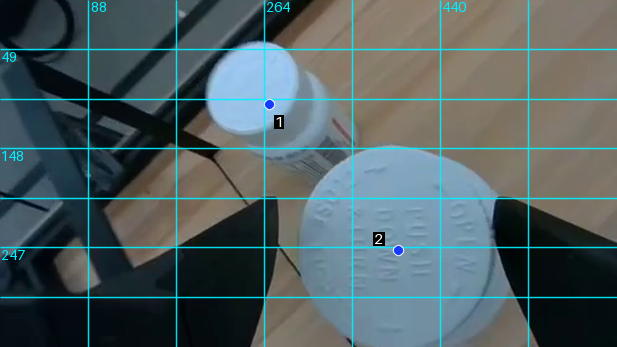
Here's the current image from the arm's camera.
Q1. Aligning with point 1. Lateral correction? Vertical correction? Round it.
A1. Jog 5 cm left and 2 cm up.

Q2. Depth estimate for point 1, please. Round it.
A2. Point 1 sits about 16 cm away.

